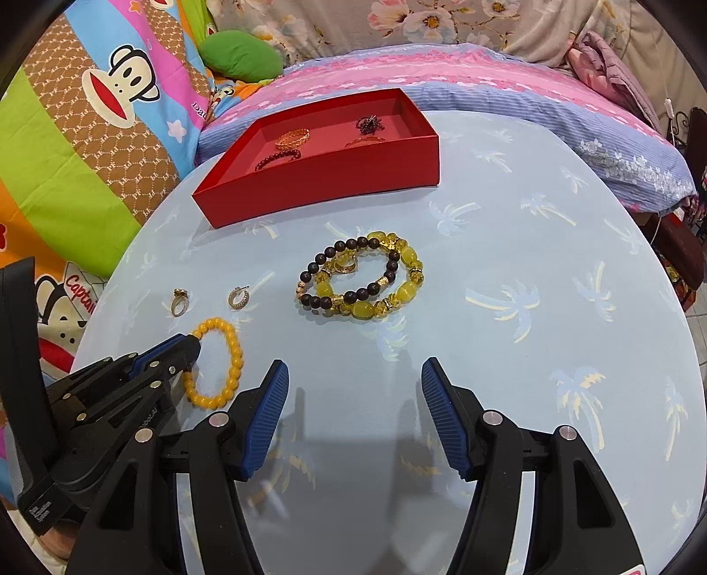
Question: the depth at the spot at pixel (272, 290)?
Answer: ~7.7 inches.

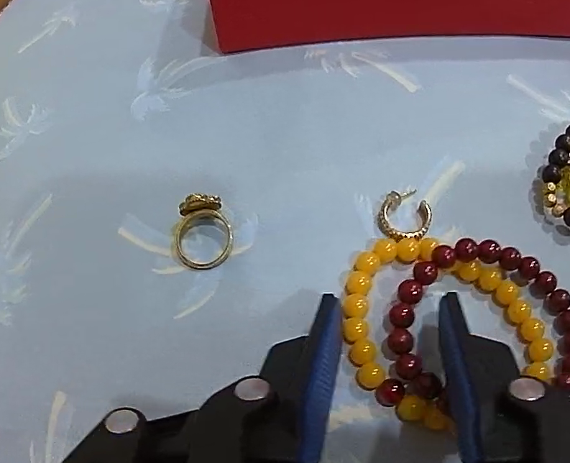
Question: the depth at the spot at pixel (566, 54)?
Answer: ~7.2 inches.

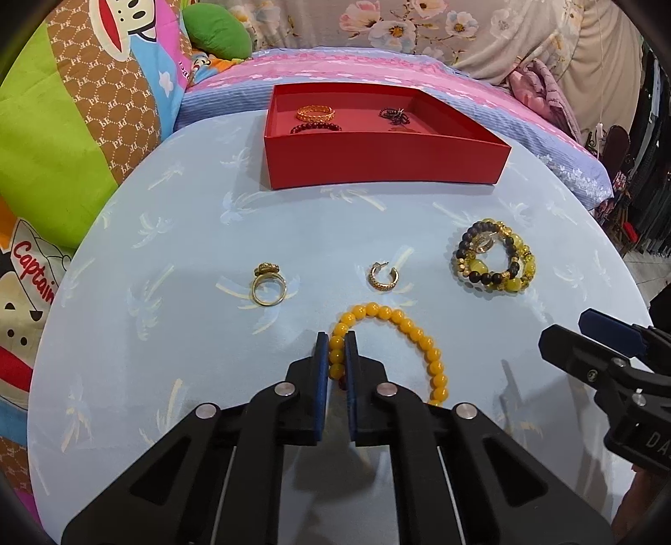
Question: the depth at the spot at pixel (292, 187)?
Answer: ~8.2 inches.

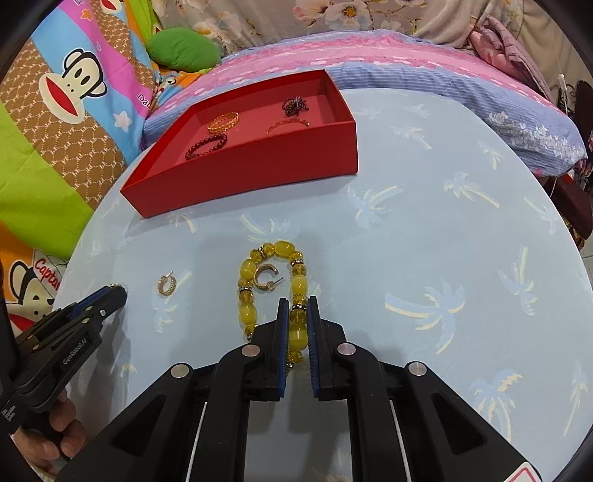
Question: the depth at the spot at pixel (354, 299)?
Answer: ~5.0 inches.

